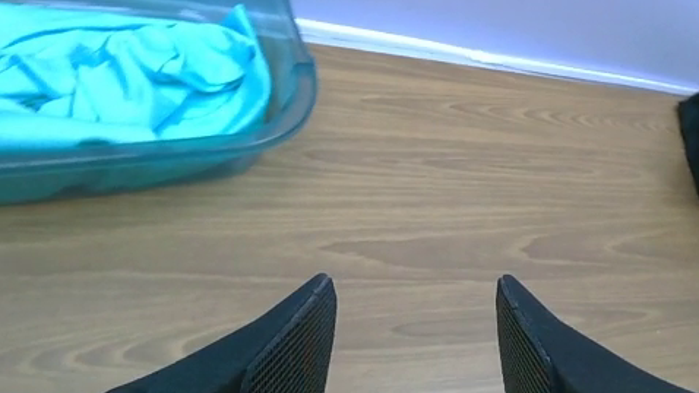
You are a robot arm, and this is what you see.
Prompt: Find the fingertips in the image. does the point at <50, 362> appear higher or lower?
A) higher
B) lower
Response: B)

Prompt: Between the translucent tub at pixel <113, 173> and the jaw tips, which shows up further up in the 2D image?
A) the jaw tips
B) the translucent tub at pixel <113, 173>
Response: B)

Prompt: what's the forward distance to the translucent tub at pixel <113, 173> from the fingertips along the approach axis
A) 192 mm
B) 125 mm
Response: A)

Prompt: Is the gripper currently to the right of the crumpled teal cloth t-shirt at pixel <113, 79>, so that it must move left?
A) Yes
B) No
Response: A)

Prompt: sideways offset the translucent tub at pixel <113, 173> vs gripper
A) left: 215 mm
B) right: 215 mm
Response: A)

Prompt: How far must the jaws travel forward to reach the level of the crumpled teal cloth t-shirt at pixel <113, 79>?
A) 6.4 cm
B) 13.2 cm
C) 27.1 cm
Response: C)

